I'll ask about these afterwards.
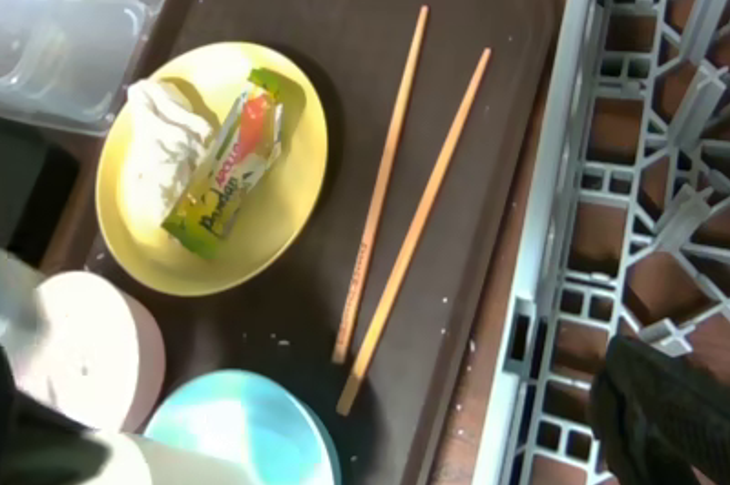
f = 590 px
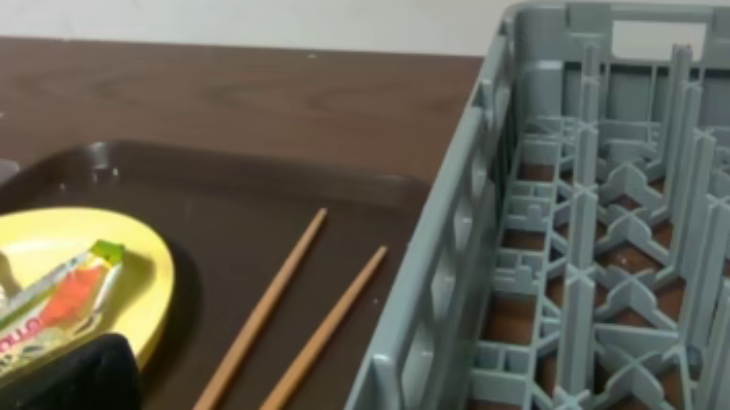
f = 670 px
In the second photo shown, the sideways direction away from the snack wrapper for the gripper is right.
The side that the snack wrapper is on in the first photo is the left.
